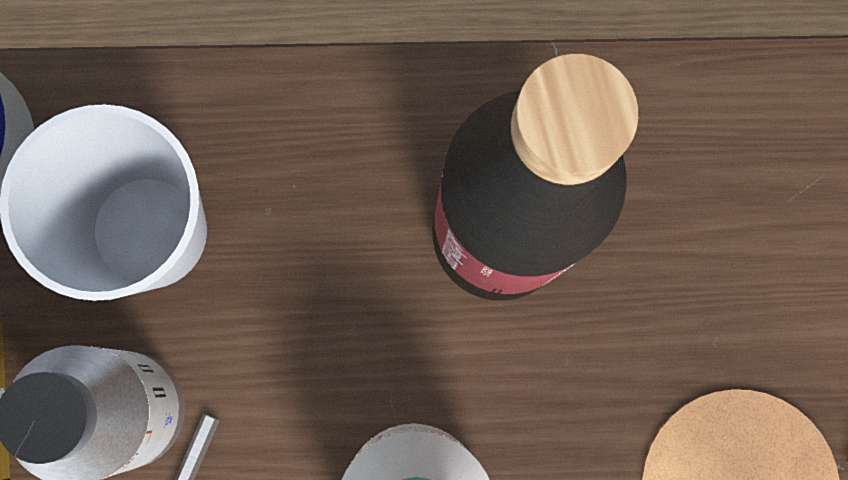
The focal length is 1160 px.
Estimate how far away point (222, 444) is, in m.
0.503
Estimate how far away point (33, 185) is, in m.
0.447
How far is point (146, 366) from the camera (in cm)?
46.2
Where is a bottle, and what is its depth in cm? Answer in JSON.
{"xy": [535, 178], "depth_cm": 30.9}
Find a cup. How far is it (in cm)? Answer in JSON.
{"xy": [103, 204], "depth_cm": 51.1}
